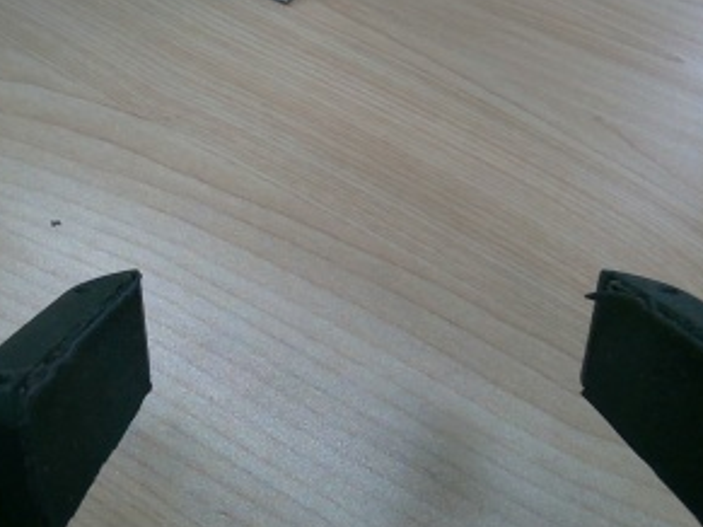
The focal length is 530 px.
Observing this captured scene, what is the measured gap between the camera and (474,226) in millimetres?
165

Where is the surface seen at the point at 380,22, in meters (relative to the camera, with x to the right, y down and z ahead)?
(0.011, -0.095, 0.208)

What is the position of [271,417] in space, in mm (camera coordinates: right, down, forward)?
(-19, 37, 126)

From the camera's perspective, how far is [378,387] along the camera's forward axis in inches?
5.28

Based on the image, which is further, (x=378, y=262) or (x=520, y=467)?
(x=378, y=262)

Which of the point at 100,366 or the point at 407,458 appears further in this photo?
the point at 407,458

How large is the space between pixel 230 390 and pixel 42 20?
154 mm

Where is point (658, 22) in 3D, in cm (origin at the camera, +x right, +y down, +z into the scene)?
(13.4, -10.6, 23.6)

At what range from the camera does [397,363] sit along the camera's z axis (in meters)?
0.138

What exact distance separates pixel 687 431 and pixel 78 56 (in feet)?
0.645

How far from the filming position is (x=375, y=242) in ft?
0.511

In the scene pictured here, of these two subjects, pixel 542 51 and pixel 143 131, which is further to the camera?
pixel 542 51

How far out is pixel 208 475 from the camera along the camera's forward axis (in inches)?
4.62

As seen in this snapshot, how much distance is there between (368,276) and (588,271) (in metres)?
0.068

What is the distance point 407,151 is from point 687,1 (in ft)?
0.576

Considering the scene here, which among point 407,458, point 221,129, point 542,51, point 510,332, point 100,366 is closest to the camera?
point 100,366

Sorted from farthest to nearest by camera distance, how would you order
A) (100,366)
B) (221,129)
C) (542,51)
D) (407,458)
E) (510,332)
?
(542,51), (221,129), (510,332), (407,458), (100,366)

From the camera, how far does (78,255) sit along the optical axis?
139mm

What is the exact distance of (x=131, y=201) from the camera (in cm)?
15.0

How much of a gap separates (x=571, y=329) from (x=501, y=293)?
0.022 m

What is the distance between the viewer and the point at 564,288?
6.23 inches

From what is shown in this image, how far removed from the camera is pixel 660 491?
13.3 cm

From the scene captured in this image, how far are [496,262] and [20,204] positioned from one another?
0.139 meters
